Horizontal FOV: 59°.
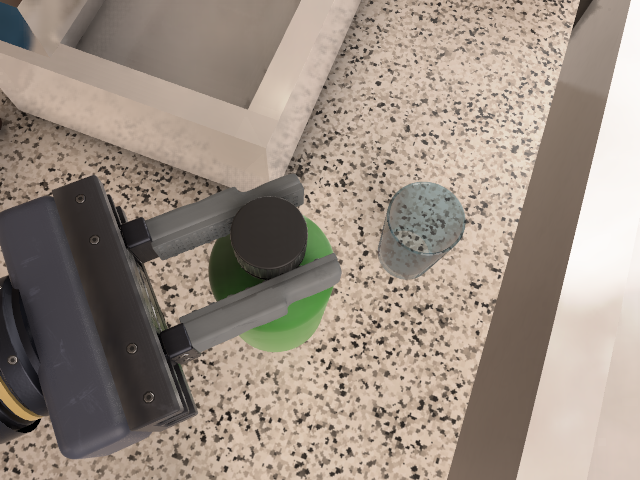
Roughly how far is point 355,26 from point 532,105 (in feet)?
0.653

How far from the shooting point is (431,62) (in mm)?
581

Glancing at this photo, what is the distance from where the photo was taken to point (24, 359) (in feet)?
0.723

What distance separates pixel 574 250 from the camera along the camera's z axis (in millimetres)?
863

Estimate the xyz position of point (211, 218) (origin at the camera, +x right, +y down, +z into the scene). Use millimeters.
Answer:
(-50, -10, 261)

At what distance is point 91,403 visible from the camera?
0.718 ft

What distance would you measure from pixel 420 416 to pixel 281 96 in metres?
0.282

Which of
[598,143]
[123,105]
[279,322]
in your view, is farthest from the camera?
[598,143]

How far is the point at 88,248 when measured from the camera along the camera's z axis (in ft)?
0.787

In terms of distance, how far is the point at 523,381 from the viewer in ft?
2.818

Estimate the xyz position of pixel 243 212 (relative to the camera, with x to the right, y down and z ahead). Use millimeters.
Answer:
(-34, -12, 248)

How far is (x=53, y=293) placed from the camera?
232mm

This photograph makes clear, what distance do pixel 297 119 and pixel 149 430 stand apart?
1.060 feet

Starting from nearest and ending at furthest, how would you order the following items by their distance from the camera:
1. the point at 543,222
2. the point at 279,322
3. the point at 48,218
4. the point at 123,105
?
the point at 48,218
the point at 279,322
the point at 123,105
the point at 543,222

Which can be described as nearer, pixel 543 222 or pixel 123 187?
pixel 123 187

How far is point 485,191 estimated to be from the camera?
536mm

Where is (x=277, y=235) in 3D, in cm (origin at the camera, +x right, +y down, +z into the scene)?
(-1.9, -0.2, 24.6)

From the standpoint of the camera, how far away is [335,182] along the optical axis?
53.3 centimetres

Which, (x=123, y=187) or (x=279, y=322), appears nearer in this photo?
(x=279, y=322)

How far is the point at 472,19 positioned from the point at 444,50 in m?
0.052

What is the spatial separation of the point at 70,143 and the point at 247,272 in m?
0.357

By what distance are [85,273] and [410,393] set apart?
315mm

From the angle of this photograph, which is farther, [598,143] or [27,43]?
[598,143]
